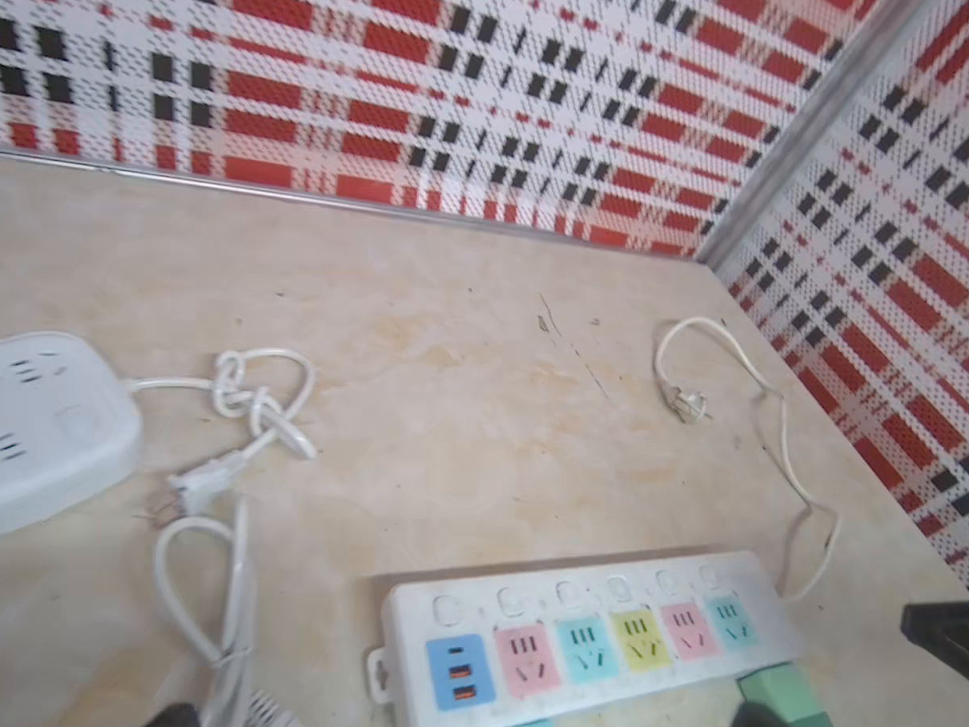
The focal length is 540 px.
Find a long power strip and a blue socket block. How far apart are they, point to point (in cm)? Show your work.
Long power strip: at (518, 647), depth ~ 30.8 cm
Blue socket block: at (460, 667), depth ~ 29.1 cm
Offset across the image ~ 3.3 cm
Depth offset = 30.8 - 29.1 = 1.7 cm
Distance = sqrt(offset across the image**2 + depth offset**2) = sqrt(3.3**2 + 1.7**2) = 3.7 cm
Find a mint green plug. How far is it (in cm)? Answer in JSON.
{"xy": [774, 687], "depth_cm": 36.5}
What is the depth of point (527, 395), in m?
0.49
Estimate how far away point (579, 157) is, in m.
0.69
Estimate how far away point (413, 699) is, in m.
0.27
